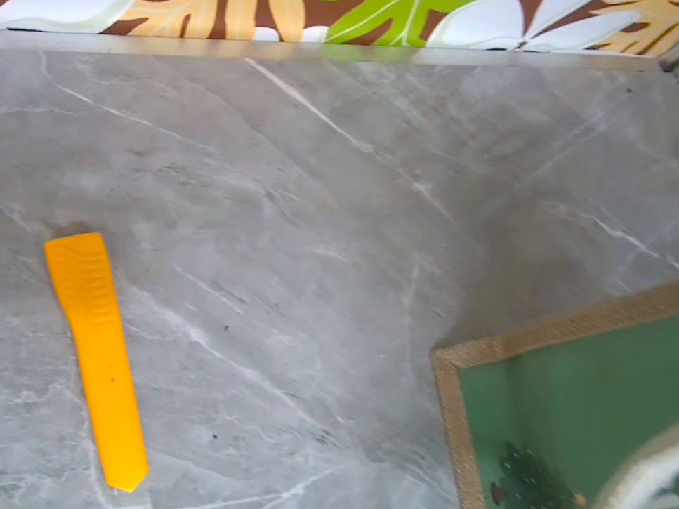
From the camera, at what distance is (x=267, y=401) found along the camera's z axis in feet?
0.936

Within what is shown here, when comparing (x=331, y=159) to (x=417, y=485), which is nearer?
(x=417, y=485)

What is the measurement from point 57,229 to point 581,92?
0.511m

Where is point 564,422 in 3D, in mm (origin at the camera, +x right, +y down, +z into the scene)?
(115, 87, 293)

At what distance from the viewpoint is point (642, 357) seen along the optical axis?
263 millimetres

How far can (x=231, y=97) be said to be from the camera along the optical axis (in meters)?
0.361

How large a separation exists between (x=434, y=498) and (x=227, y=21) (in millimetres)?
368

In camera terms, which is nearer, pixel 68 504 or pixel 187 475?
pixel 68 504

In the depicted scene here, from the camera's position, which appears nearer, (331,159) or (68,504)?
(68,504)

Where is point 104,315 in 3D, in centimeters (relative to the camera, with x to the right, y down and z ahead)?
(-13.3, 3.2, 24.1)

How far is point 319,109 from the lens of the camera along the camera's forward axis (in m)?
0.396

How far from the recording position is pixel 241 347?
0.951 feet

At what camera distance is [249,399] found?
0.280m

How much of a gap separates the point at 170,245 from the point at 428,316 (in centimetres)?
19.1

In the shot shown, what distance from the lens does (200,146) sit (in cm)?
33.2

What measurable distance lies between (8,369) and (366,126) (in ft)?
1.036

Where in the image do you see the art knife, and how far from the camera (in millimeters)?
[99, 361], 233 millimeters

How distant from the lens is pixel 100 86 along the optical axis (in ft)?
1.022
